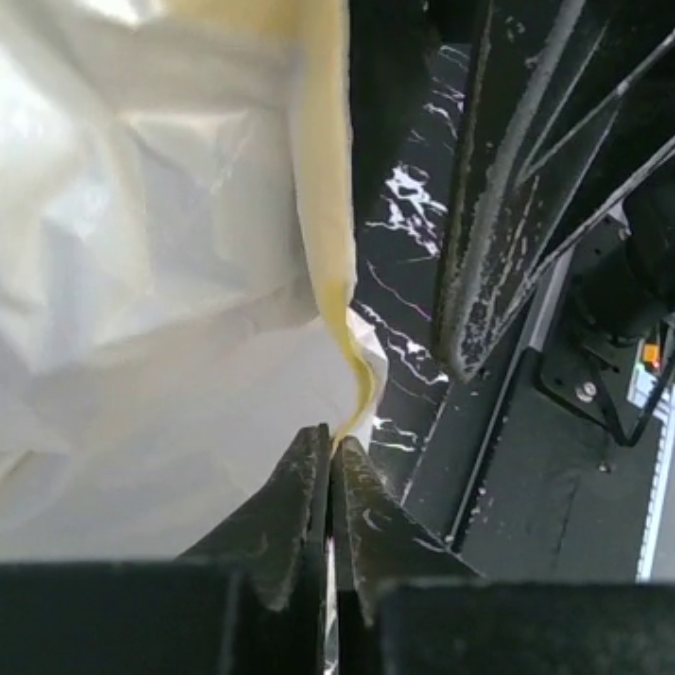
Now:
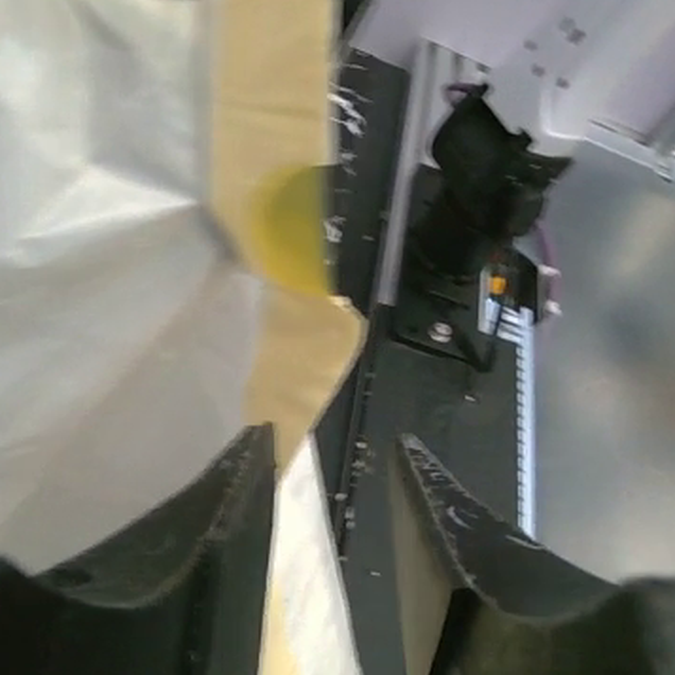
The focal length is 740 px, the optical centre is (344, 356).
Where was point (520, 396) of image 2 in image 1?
[656, 478]
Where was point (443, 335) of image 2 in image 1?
[588, 395]
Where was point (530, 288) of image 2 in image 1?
out of view
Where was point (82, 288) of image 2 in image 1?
moved
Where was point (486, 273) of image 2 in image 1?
[644, 339]
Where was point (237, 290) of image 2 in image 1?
moved
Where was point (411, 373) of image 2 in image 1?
[546, 427]
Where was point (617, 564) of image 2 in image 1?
out of view
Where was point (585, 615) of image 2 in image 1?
on the gripper
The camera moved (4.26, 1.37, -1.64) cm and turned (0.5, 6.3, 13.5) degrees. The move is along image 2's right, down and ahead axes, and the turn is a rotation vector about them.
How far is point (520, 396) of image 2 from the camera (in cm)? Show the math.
In image 1: (656, 478)
Lens distortion: small
Corrected for the turn = (656, 478) rotated by (-0.5, -6.3, -13.5) degrees = (584, 416)
Parallax in x = 584 − 520 = 64 px
Pixels from centre = 584 − 344 = 240 px
Depth = (focal length × move right − pixels from centre × move ahead) / parallax = (740 × 4.26 − 240 × (-1.64)) / 64 = (3152.4 − (-393.6)) / 64 = 3546 / 64 = 55.4 cm
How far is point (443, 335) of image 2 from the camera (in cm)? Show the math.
In image 1: (588, 395)
Lens distortion: small
Corrected for the turn = (588, 395) rotated by (-0.5, -6.3, -13.5) degrees = (504, 353)
Parallax in x = 504 − 443 = 61 px
Pixels from centre = 504 − 344 = 160 px
Depth = (focal length × move right − pixels from centre × move ahead) / parallax = (740 × 4.26 − 160 × (-1.64)) / 61 = (3152.4 − (-262.4)) / 61 = 3414.8 / 61 = 56.0 cm
